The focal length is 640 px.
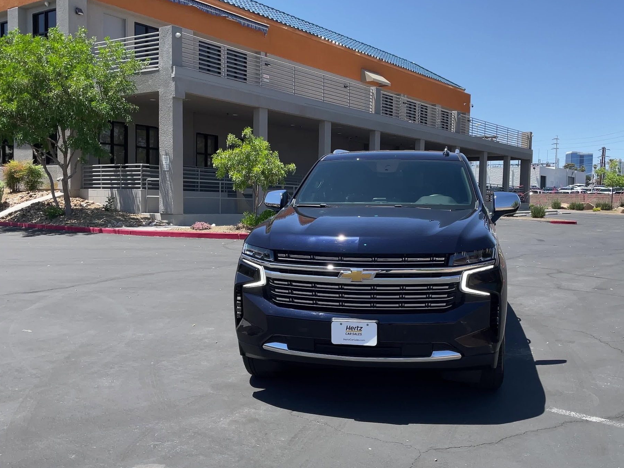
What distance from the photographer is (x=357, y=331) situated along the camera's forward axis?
4.29m

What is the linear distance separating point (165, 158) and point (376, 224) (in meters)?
18.4

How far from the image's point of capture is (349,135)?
37334 mm

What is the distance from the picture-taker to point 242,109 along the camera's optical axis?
86.9ft

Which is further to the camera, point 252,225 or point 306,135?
point 306,135

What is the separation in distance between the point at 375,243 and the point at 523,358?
2514mm

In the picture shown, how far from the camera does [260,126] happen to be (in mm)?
24859

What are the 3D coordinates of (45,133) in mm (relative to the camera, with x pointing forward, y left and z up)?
(20842, 8425, 3154)

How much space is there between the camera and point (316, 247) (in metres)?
4.45

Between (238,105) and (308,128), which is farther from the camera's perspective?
(308,128)

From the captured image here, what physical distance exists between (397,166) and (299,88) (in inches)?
1002

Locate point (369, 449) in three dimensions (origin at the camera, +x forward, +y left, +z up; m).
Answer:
(3.91, -0.36, -1.34)

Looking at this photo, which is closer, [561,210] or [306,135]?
[306,135]

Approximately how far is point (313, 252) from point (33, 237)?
618 inches

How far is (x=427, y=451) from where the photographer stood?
3.86 m

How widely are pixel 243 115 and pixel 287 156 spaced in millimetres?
6059

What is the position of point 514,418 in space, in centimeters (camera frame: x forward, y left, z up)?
(442, -144, -131)

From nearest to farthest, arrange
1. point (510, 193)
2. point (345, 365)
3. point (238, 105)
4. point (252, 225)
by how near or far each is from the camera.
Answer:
point (345, 365)
point (510, 193)
point (252, 225)
point (238, 105)

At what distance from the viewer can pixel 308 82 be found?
31529 mm

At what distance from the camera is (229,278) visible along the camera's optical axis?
10856mm

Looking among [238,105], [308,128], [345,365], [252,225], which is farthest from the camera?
[308,128]

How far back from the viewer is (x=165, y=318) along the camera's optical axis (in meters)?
7.71

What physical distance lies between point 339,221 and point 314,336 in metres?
0.95
